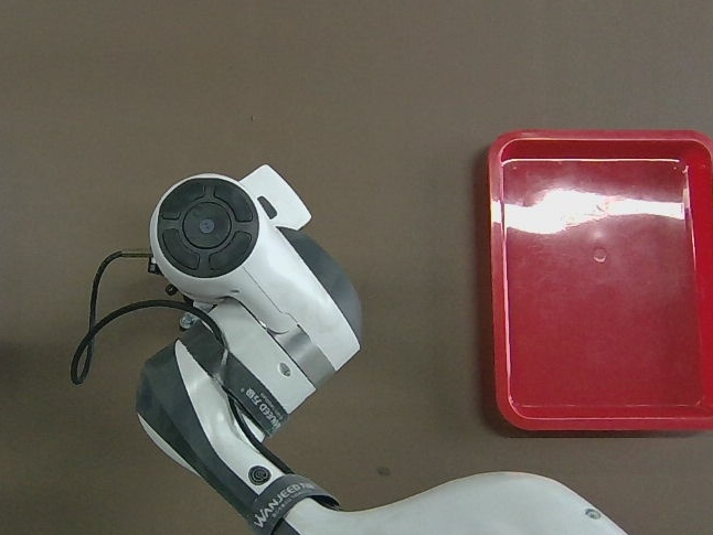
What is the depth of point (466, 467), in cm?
83.9
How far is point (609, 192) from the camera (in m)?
0.869
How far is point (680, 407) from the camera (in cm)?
83.7
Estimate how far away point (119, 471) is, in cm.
83.8
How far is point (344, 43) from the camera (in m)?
0.889
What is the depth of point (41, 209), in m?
0.876
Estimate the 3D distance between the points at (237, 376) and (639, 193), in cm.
60.3
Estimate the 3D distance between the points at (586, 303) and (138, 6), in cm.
62.0
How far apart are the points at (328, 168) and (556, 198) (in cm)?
26.5
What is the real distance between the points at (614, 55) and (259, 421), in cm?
66.2
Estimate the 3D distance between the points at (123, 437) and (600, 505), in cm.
53.2
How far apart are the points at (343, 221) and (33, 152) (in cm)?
36.9
